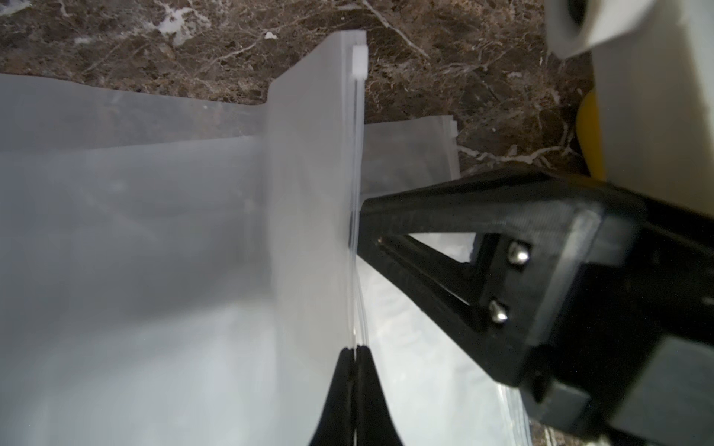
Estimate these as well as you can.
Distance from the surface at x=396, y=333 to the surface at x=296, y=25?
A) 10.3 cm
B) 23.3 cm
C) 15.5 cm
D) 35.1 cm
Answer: B)
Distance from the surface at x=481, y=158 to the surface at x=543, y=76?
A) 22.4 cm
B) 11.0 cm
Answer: B)
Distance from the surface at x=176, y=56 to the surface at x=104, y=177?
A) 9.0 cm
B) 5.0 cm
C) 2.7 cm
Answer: A)
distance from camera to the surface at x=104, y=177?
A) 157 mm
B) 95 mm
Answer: A)
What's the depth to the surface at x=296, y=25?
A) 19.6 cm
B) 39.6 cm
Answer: A)
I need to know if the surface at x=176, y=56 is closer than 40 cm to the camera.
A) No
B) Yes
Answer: B)
